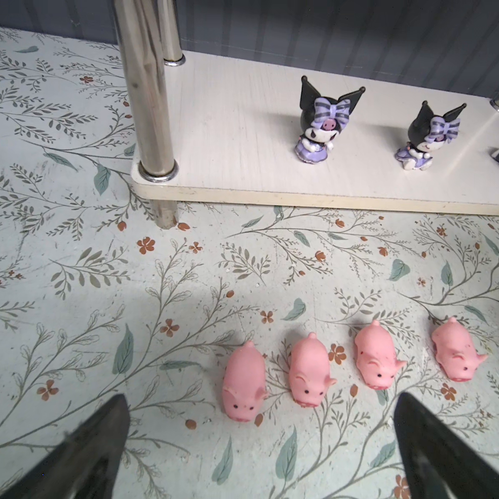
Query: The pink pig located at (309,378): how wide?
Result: 3.2 cm
